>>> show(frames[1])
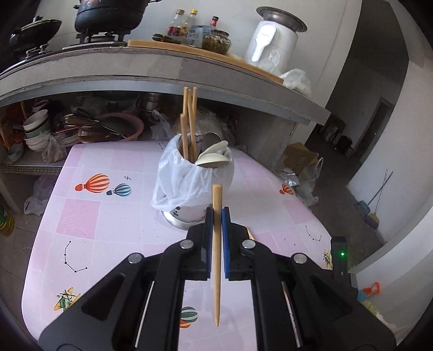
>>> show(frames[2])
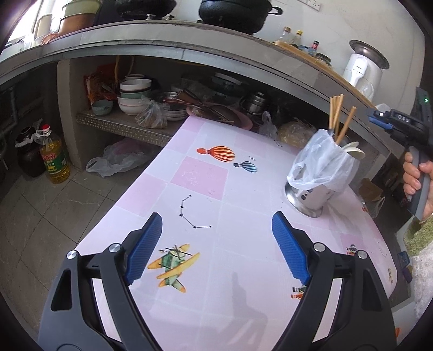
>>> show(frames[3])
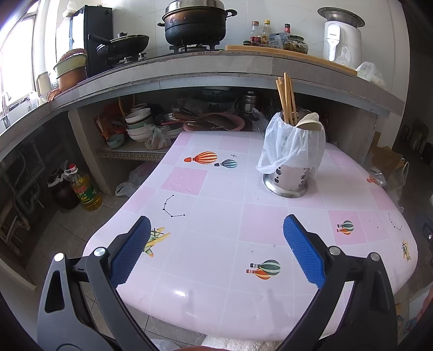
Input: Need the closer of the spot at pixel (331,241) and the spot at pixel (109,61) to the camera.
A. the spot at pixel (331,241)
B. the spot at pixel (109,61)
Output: A.
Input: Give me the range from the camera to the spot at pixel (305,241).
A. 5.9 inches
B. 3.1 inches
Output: B.
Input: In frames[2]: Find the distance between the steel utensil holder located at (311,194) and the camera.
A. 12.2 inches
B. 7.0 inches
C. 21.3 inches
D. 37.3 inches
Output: A.
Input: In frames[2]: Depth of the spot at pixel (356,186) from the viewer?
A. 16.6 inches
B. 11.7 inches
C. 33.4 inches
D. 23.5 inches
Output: D.
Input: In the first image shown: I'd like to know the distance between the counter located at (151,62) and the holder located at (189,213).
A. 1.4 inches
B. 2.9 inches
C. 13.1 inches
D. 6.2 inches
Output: C.
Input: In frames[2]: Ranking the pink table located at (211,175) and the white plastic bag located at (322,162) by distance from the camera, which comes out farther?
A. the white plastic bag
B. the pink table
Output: B.
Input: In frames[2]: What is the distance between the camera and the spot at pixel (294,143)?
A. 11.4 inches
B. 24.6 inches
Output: B.
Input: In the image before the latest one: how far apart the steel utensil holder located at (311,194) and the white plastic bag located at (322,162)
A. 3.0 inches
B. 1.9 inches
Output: A.
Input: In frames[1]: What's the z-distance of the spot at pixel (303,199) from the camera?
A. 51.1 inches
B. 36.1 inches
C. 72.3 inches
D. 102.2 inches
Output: A.
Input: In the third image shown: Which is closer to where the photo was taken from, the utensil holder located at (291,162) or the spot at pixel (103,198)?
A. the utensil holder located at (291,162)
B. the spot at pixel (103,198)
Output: A.
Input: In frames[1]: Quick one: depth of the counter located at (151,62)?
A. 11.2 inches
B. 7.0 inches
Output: A.
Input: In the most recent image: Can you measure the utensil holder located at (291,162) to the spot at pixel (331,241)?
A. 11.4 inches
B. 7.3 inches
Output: B.
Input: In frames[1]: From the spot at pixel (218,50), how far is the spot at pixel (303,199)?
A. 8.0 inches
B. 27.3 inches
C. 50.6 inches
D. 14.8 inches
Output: C.
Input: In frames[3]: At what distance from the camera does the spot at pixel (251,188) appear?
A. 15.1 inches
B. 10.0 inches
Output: A.
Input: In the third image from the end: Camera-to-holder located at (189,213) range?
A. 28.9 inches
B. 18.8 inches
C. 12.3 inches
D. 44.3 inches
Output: C.
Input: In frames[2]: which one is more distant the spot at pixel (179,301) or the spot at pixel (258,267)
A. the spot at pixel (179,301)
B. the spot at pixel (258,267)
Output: B.
